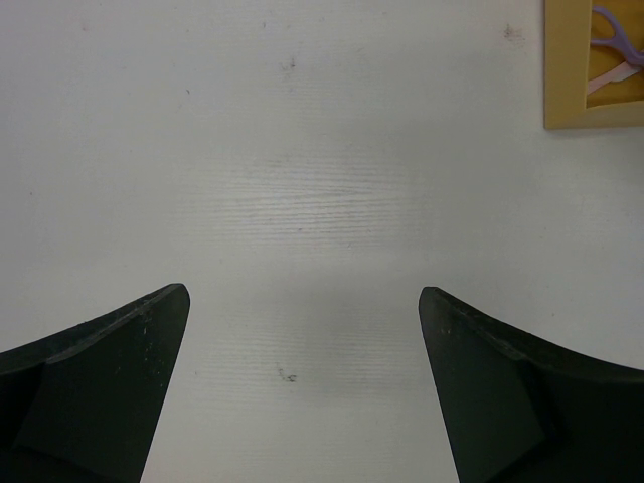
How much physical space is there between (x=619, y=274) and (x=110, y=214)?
1.467 feet

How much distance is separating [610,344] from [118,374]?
1.268 feet

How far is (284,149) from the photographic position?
0.343m

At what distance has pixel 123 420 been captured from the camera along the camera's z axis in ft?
0.333

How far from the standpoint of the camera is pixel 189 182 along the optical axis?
345mm

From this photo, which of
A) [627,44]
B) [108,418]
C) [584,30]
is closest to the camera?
[108,418]

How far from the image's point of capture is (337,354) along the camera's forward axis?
13.44 inches

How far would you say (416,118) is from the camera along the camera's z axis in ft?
1.112

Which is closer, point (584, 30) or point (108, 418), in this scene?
point (108, 418)

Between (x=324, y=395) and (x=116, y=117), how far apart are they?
0.308 metres

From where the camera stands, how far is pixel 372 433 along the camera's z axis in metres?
0.341

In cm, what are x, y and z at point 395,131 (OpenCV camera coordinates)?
(6.8, -10.1, 34.0)

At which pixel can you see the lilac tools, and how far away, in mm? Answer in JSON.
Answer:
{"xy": [616, 30], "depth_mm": 332}

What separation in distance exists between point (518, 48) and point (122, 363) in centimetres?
38.3

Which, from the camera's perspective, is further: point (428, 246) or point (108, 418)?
point (428, 246)

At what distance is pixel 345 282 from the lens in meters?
0.341

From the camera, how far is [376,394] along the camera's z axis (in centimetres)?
34.1

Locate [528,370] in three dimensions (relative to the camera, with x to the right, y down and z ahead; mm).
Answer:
(40, 23, 74)
